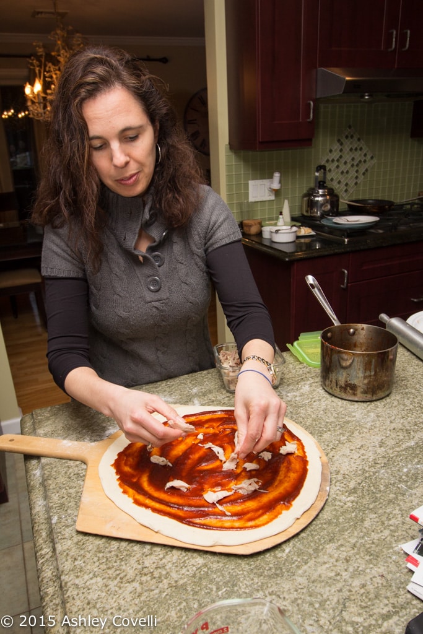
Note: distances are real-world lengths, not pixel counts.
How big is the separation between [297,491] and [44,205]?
0.81m

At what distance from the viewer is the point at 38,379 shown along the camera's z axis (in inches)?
116

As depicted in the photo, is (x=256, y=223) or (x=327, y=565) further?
(x=256, y=223)

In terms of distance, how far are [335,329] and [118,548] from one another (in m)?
0.65

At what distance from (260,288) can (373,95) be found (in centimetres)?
118

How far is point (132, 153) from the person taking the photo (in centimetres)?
99

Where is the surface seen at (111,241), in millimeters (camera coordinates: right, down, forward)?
(-238, -180, 1110)

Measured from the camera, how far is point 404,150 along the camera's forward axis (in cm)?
298

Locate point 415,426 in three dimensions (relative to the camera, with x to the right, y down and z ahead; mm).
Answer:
(395, 212, 908)

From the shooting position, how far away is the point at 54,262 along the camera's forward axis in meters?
1.04

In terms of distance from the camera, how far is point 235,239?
1141 mm

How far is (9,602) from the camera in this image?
1.50 m

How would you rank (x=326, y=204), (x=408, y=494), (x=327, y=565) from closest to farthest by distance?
(x=327, y=565) < (x=408, y=494) < (x=326, y=204)

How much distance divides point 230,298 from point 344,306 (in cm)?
136

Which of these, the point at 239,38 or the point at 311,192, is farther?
the point at 311,192

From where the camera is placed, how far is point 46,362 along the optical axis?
3127 millimetres

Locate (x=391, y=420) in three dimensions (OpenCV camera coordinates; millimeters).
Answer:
(356, 205, 927)

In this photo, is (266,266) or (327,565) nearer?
(327,565)

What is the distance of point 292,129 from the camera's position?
234cm

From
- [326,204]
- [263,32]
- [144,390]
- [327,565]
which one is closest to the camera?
[327,565]

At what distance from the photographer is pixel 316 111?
2.64 metres

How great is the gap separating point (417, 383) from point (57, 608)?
842 mm

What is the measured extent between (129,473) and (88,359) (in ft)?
1.05
